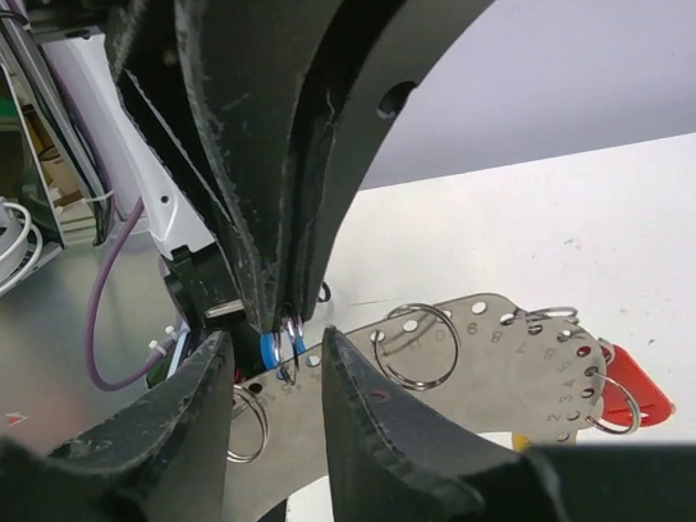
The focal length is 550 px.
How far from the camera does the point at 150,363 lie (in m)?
0.512

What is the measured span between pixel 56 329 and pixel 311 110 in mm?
588

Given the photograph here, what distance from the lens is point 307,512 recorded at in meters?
0.367

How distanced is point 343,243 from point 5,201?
0.475 metres

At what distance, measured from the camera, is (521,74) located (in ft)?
2.247

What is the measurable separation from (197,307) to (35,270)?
1.256ft

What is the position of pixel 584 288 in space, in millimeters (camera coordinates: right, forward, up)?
(197, 491, -24)

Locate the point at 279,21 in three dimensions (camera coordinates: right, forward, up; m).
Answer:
(-0.009, 0.070, 0.030)

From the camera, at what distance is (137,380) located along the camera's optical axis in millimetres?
501

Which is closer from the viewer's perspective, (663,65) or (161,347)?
(161,347)

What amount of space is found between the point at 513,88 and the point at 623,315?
0.343 m

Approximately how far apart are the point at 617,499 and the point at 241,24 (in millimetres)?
62

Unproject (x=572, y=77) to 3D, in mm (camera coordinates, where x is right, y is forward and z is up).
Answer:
(261, 688, 215)

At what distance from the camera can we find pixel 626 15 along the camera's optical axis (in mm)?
645

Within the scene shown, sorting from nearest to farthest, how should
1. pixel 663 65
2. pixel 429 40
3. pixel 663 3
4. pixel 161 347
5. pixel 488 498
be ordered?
1. pixel 488 498
2. pixel 429 40
3. pixel 161 347
4. pixel 663 3
5. pixel 663 65

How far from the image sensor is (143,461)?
0.062 metres

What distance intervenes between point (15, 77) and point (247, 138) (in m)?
0.686

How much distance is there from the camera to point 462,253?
55.8 centimetres

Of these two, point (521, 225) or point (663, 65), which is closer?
point (521, 225)

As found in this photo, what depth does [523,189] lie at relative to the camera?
0.627 m

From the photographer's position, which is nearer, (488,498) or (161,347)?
(488,498)

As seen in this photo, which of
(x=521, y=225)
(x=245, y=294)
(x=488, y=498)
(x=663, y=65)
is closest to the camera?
(x=488, y=498)

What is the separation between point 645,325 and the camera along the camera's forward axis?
44.8 centimetres
